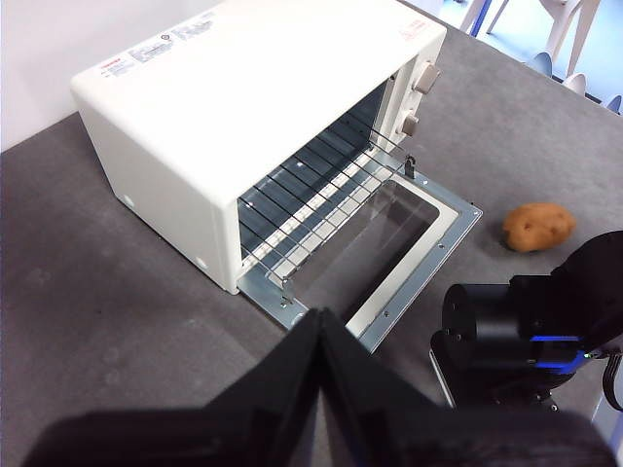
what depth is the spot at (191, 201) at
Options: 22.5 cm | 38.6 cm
38.6 cm
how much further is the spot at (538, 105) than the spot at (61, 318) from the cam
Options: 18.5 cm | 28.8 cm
28.8 cm
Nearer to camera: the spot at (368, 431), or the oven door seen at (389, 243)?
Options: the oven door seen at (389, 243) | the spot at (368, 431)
the spot at (368, 431)
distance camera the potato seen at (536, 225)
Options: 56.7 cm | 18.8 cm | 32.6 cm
56.7 cm
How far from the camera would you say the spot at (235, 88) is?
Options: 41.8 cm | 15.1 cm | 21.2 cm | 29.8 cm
41.8 cm
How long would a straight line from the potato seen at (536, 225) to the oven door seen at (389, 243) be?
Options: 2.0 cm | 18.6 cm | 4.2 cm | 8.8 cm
18.6 cm
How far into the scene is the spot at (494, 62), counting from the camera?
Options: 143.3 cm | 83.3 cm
83.3 cm
